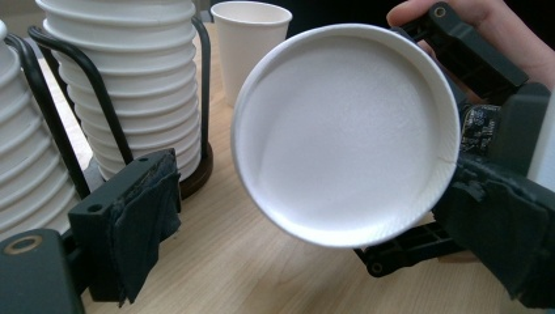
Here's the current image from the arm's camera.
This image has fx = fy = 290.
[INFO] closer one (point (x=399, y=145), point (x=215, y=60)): Point (x=399, y=145).
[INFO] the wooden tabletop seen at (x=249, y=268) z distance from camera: 201 mm.
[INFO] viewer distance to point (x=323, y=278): 201 mm.
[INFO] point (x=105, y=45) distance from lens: 154 mm.
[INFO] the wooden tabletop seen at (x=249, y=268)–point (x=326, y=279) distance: 55 mm.
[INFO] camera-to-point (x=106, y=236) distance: 65 mm.
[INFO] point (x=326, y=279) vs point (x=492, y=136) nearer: Point (x=492, y=136).
